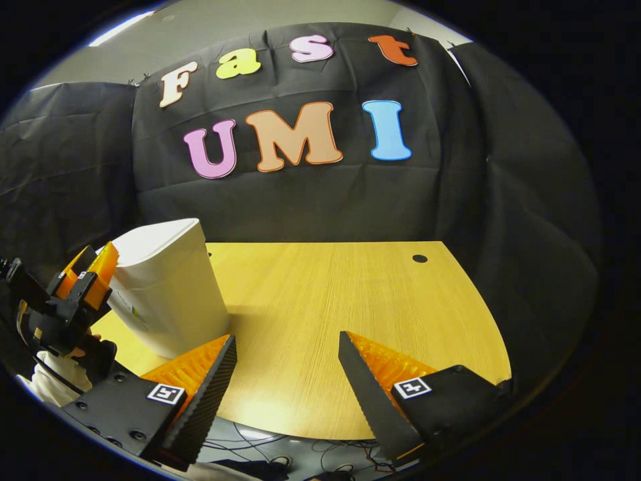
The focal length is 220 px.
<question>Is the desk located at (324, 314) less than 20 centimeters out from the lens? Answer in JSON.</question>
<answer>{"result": false}</answer>
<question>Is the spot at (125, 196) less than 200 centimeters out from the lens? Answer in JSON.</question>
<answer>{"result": true}</answer>
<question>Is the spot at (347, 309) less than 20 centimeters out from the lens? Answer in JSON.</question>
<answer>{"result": false}</answer>
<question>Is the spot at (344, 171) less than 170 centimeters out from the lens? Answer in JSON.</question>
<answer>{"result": true}</answer>
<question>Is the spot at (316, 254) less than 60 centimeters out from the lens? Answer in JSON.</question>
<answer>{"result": false}</answer>
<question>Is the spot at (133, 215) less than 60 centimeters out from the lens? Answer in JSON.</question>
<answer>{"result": false}</answer>
